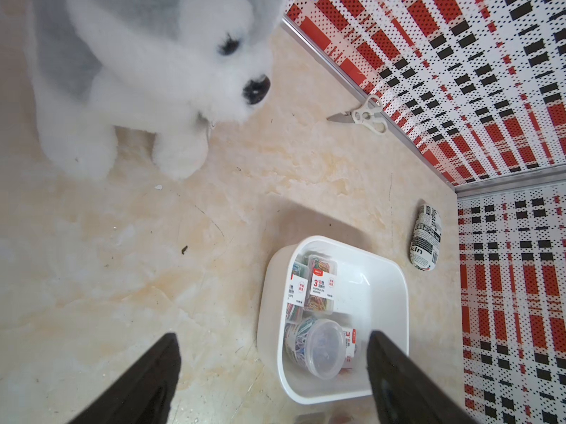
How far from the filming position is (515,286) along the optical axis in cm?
66.4

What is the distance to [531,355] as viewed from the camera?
0.60 metres

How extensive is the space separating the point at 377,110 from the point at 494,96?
0.787ft

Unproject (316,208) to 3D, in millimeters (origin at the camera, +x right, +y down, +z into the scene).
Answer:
(52, -5, 381)

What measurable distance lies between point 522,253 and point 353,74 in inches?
25.11

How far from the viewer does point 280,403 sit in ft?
0.98

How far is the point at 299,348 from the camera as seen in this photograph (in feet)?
0.95

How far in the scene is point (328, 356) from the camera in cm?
28.3

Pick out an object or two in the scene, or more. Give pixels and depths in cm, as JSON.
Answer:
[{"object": "plush dog", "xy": [149, 92], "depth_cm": 12.3}]

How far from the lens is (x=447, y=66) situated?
1.587 ft

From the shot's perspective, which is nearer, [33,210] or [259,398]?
[33,210]

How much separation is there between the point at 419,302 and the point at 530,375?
0.35 meters

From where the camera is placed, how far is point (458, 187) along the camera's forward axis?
2.653 ft

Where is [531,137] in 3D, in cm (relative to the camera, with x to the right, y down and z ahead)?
(58.9, -16.6, 59.5)

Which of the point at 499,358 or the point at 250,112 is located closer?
the point at 250,112

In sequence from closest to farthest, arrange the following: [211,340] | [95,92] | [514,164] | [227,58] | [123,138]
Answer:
[227,58] → [95,92] → [123,138] → [211,340] → [514,164]

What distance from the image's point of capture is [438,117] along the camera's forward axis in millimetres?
600

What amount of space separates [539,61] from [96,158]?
0.69 m
